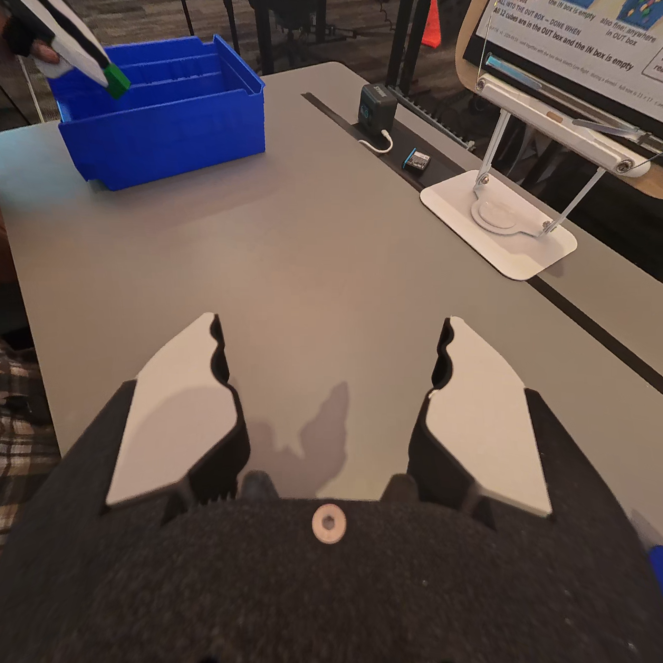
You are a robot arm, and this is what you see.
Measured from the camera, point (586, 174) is 0.931 m away.
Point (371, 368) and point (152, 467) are 0.278 m apart.
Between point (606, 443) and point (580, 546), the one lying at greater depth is point (606, 443).
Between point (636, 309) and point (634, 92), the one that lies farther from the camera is point (636, 309).
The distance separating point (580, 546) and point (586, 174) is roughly 1.321 m.
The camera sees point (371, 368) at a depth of 0.325 m.
